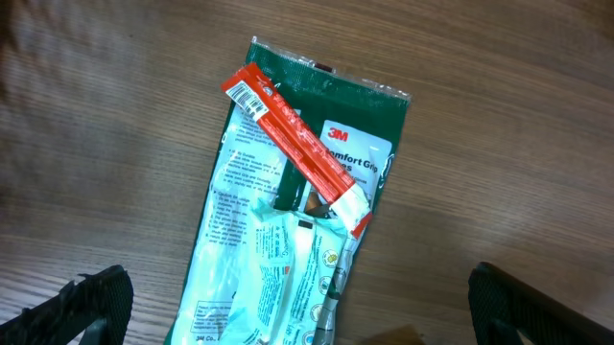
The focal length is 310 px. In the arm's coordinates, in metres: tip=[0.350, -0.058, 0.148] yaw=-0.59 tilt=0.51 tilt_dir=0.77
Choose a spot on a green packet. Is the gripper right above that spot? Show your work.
Green packet: pixel (352, 109)
Spot straight below the gripper: (286, 228)
Error right in the picture ≈ 0.055 m
Error up in the picture ≈ 0.092 m
Picture right, in the arm's axes = (cos(yaw), sin(yaw)) = (cos(-0.59), sin(-0.59)) = (0.831, -0.556)
Picture up, in the arm's axes = (-sin(yaw), cos(yaw)) = (0.556, 0.831)
Move = error right × picture right + error up × picture up = 0.055 × (0.831, -0.556) + 0.092 × (0.556, 0.831) = (0.097, 0.046) m
New position = tip + move = (0.350, -0.058) + (0.097, 0.046) = (0.447, -0.012) m
Length of the move = √(0.097² + 0.046²) = 0.107 m
Lined up (within 0.02 m)? 0.107 ≥ 0.02, so no
